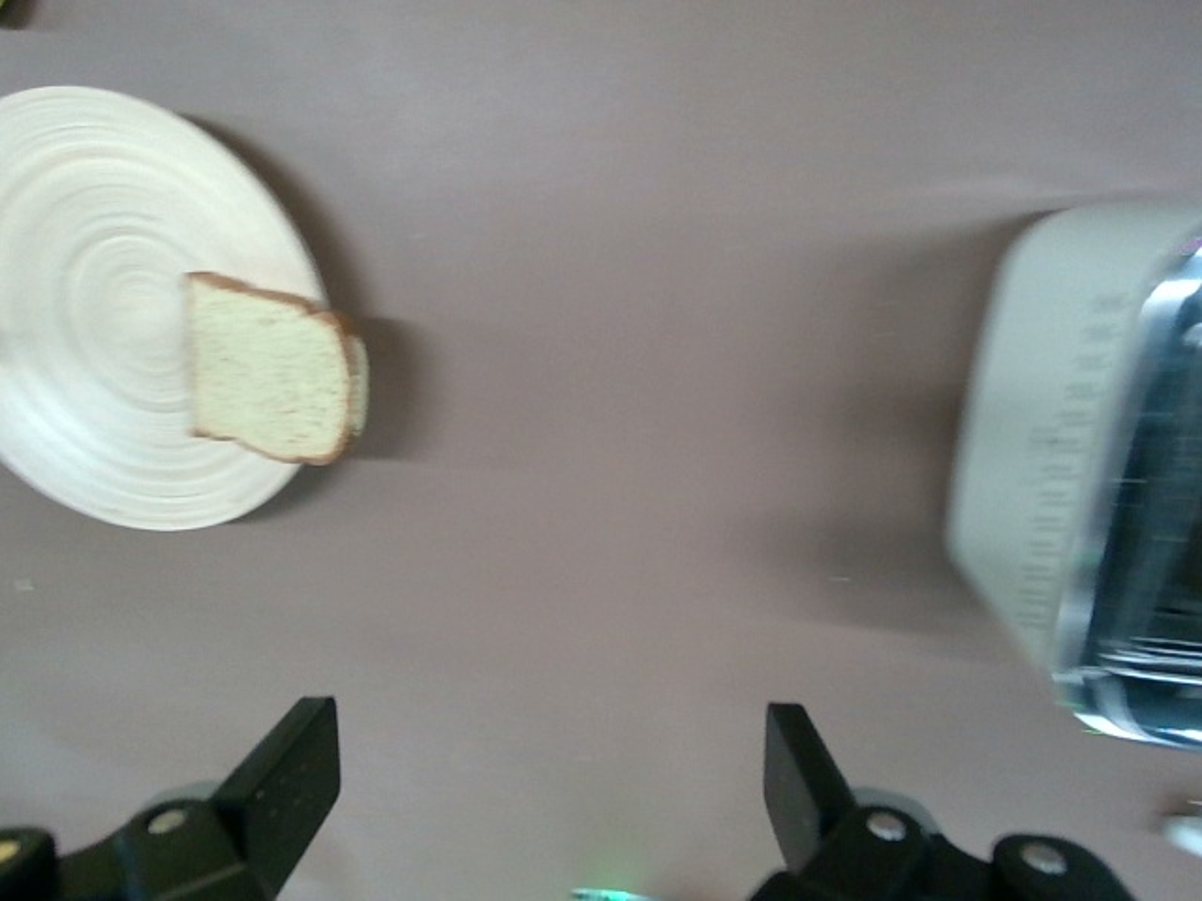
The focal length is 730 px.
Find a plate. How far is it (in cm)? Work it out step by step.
Position in the image: (123, 198)
Edge pixels: (163, 109), (163, 530)
Apparent size = 530 - 109 = 421 px
Physical size ≈ 30.0 cm
Depth = focal length · physical size / apparent size = 730 · 30.0 / 421 = 52.0 cm
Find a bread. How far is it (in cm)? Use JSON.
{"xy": [277, 361], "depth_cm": 47.7}
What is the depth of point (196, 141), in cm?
45.8
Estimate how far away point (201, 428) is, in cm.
51.6
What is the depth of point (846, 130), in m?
0.439
